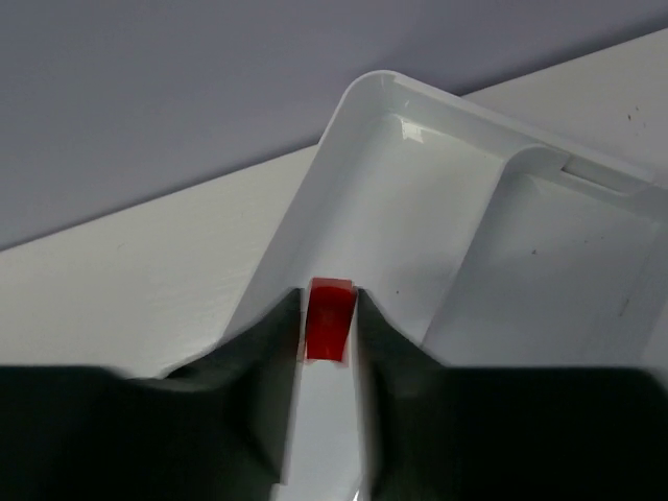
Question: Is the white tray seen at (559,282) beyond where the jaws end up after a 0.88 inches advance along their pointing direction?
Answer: Yes

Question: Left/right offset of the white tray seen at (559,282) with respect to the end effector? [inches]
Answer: 4.4 inches right

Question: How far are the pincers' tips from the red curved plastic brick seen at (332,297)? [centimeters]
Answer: About 0.7 centimeters

